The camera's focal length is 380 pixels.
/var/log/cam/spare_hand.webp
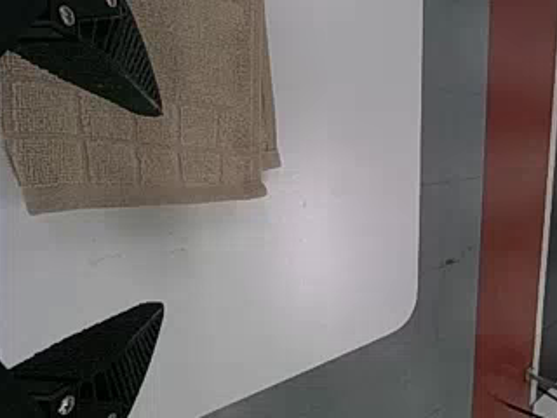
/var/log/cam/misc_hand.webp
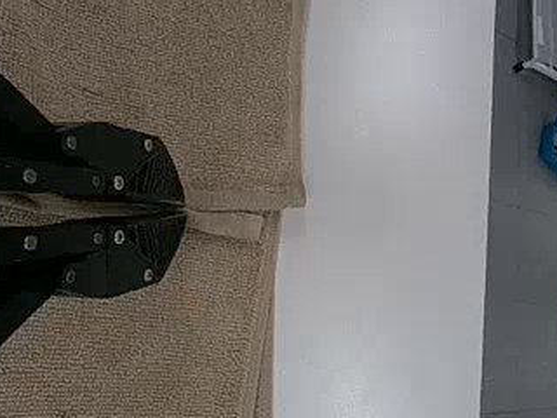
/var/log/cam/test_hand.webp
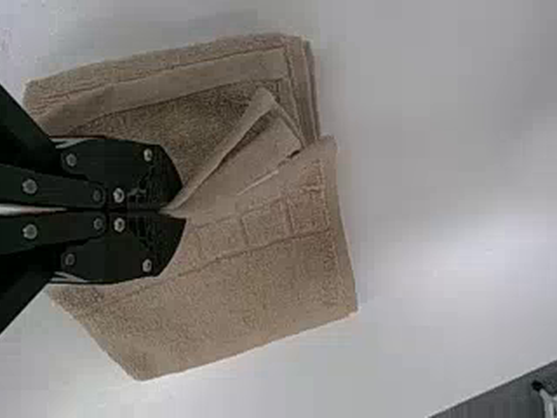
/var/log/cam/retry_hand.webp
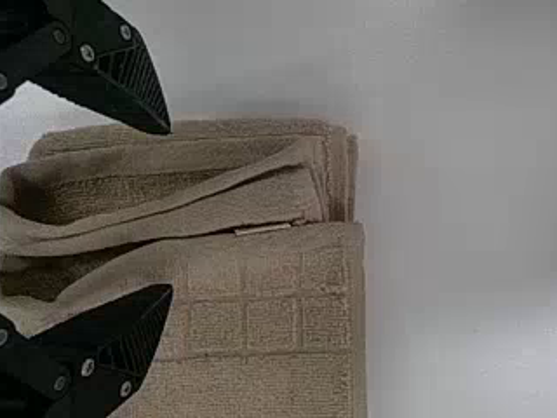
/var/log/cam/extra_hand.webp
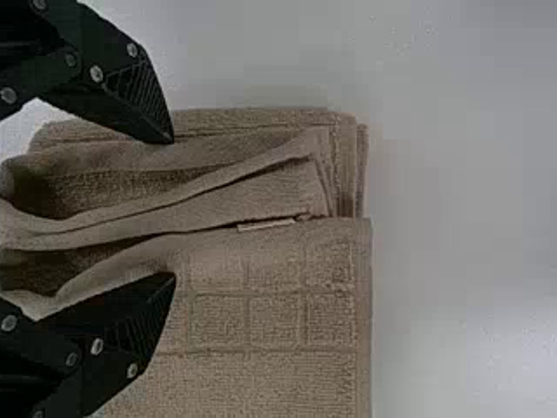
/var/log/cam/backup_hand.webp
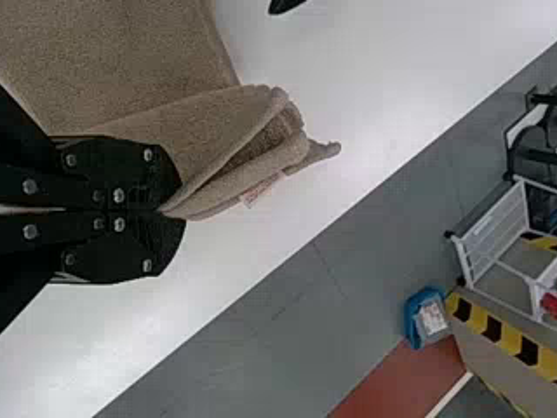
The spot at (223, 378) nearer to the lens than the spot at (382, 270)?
Yes.

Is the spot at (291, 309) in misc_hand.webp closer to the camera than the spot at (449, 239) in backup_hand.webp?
Yes.

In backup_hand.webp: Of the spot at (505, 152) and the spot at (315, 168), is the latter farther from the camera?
No.

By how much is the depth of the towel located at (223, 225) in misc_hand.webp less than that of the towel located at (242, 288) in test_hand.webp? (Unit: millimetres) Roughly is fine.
62

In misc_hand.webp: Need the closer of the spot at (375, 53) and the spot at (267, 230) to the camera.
spot at (267, 230)

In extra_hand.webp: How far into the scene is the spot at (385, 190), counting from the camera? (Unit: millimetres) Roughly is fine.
246

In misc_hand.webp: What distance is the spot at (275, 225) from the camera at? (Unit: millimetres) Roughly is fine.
243

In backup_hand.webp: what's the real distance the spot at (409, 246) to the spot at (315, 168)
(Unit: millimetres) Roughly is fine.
1497

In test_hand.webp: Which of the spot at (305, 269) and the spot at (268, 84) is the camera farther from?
spot at (305, 269)

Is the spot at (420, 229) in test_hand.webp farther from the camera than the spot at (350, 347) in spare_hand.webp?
No.

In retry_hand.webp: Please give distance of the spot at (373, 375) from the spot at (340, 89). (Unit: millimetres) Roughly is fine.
204

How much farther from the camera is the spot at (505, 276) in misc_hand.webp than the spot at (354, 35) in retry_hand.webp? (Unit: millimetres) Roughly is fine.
1205

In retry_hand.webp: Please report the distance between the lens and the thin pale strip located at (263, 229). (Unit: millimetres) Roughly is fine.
240

